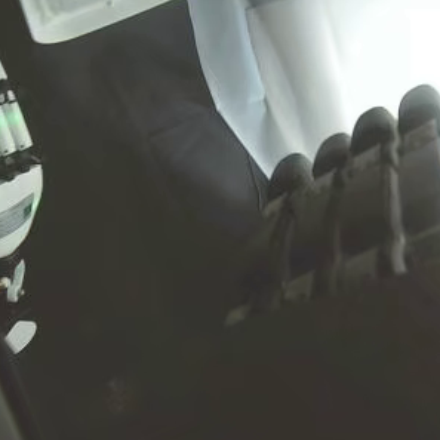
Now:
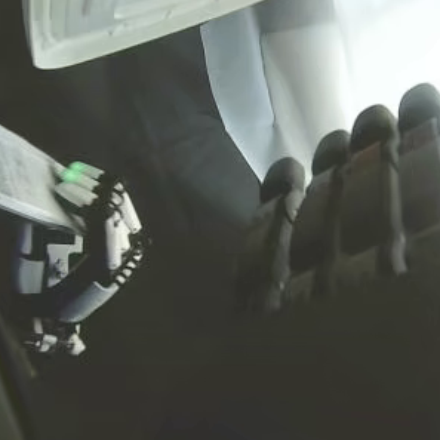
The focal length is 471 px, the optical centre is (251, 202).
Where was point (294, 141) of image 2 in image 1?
[285, 118]
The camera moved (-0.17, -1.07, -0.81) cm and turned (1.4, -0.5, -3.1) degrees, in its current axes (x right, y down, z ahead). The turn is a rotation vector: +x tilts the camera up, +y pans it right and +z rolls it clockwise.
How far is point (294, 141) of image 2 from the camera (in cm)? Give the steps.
In image 1: (285, 118)
Lens distortion: small
Corrected for the turn = (285, 118) rotated by (-1.4, 0.5, 3.1) degrees = (293, 132)
Parallax in y = 132 − 141 = -9 px, too small to triangulate
Estimated depth ≈ 55.1 cm
